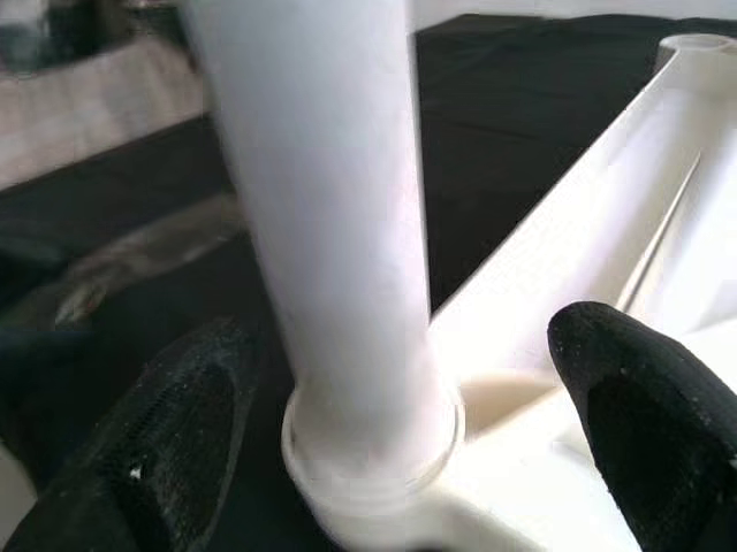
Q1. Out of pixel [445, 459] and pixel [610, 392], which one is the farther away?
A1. Pixel [445, 459].

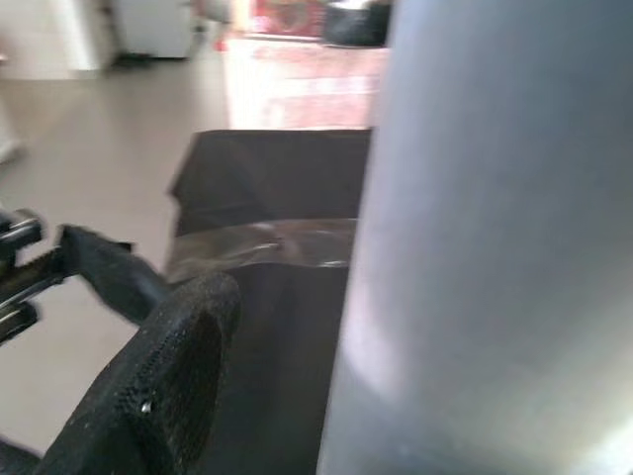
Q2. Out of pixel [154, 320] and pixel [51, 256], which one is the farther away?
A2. Pixel [51, 256].

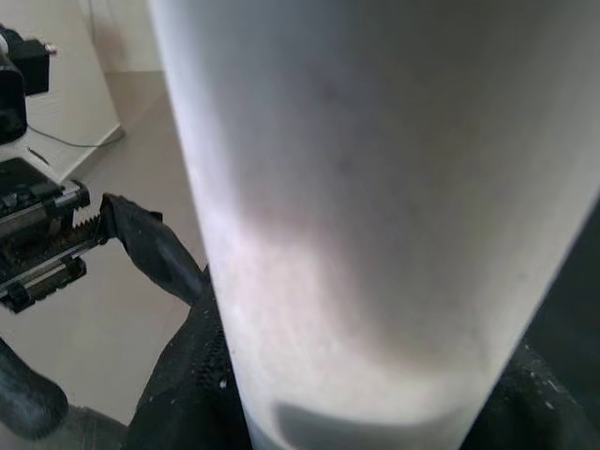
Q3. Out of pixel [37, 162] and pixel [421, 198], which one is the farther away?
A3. Pixel [37, 162].

